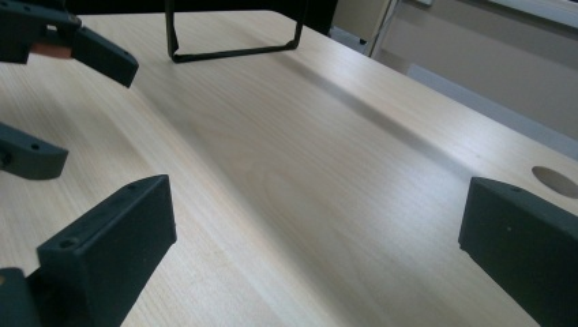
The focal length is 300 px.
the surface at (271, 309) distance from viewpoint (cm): 14.1
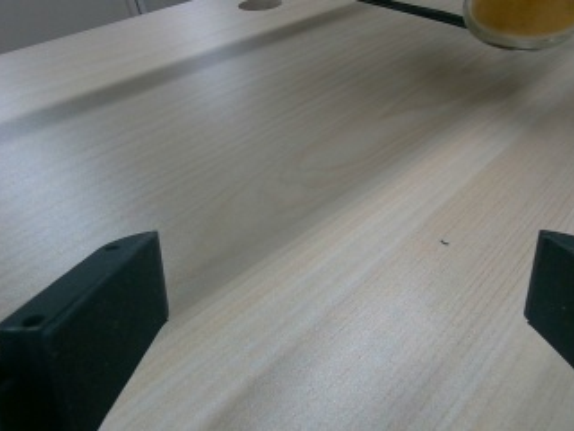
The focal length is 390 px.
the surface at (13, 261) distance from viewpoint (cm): 18.1
